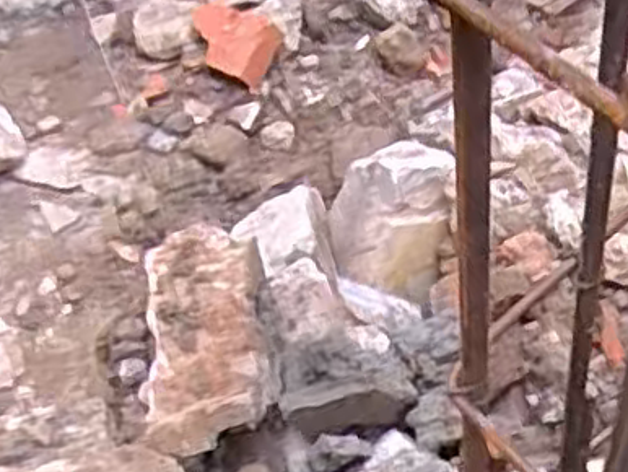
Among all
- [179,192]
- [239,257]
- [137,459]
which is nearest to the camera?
[137,459]

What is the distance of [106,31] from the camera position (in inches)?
48.61

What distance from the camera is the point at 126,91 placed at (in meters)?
1.19

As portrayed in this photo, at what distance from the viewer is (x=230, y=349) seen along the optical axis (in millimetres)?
886

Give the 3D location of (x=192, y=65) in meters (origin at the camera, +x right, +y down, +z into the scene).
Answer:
(-0.141, -0.198, 1.170)

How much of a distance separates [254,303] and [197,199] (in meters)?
0.21

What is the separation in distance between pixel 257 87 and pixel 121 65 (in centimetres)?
17.9

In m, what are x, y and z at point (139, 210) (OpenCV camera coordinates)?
(-0.183, -0.026, 1.056)

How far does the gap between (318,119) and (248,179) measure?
4.24 inches

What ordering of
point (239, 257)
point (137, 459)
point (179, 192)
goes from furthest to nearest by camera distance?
point (179, 192), point (239, 257), point (137, 459)

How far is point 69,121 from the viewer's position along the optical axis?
115.2 cm

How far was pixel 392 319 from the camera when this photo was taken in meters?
0.96

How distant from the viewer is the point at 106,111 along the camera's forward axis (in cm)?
114.8

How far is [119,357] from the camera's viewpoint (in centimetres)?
99.1

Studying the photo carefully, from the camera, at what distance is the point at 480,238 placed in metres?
0.30

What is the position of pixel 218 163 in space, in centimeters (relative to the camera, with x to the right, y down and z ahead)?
(-10.5, -8.0, 110.9)

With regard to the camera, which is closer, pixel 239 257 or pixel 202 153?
pixel 239 257

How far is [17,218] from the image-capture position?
1.06 metres

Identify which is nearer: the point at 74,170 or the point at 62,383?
the point at 62,383

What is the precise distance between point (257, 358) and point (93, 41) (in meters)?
0.54

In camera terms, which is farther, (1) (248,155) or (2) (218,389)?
(1) (248,155)

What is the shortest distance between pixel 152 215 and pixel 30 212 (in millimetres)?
131

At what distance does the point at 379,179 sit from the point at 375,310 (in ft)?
0.42
